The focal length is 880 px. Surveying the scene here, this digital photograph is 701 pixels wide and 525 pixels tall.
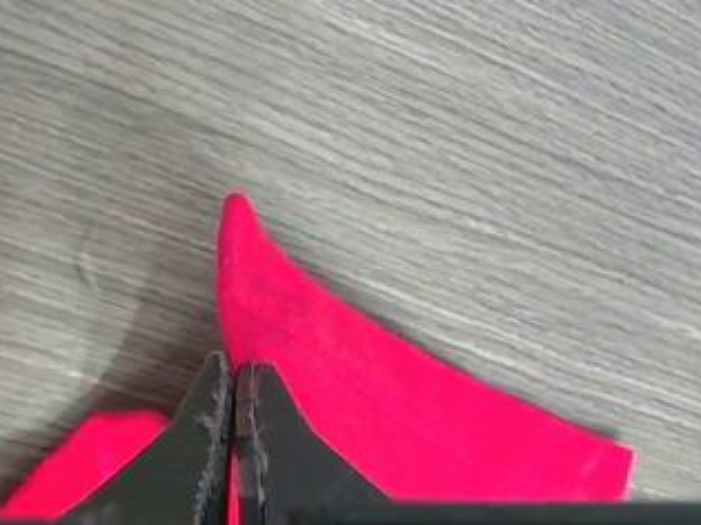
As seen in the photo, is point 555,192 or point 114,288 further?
point 555,192

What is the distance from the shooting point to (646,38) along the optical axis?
0.791 feet

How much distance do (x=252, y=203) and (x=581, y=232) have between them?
3.70 inches

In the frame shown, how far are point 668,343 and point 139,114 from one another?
0.551ft

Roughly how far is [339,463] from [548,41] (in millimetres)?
163

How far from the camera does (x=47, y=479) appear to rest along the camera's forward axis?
0.672 feet

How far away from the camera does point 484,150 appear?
232 mm

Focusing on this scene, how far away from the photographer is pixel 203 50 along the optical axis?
0.659 ft

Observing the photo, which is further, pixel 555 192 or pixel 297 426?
pixel 555 192

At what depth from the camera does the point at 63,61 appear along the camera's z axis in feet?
0.624

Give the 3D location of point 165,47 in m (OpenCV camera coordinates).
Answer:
(-0.042, -0.049, 0.198)

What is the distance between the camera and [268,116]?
210mm

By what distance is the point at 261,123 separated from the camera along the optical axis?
209 millimetres

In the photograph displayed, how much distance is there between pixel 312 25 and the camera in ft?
0.685

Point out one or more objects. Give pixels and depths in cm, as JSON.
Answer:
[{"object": "crimson cloth", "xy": [415, 403], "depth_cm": 23.5}]

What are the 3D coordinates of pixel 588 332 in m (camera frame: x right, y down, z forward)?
(0.067, 0.020, 0.256)

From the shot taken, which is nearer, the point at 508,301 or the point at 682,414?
the point at 508,301

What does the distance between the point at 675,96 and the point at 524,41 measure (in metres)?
0.050
